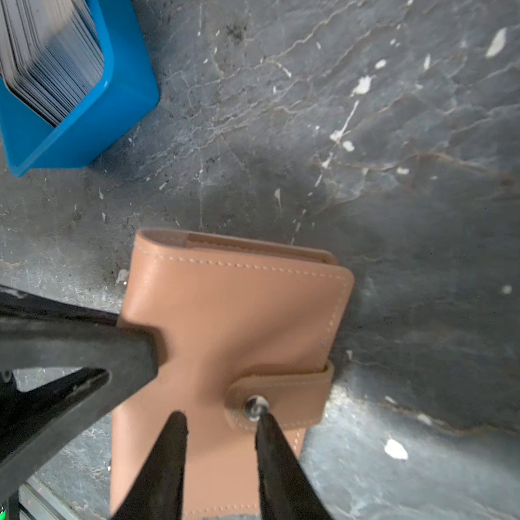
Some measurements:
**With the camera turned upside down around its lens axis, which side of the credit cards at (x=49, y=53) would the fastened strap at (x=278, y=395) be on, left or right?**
left

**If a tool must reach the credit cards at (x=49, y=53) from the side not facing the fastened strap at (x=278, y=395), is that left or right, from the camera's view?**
left

